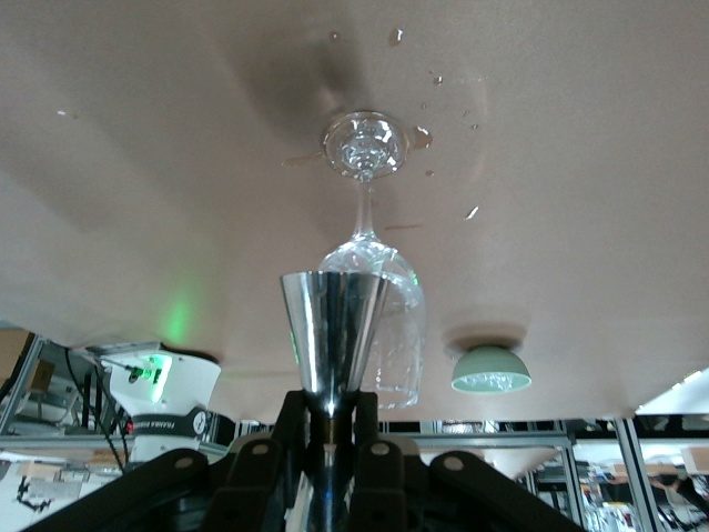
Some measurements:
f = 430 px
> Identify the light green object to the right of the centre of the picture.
It is a small bowl.
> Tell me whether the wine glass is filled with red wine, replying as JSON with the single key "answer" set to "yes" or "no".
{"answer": "no"}
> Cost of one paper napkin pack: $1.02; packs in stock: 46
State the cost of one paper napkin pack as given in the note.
$1.02 per pack
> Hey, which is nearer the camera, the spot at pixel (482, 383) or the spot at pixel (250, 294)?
Pretty sure it's the spot at pixel (250, 294).
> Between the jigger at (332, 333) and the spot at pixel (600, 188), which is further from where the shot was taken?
The spot at pixel (600, 188).
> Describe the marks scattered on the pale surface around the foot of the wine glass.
Clear liquid droplets
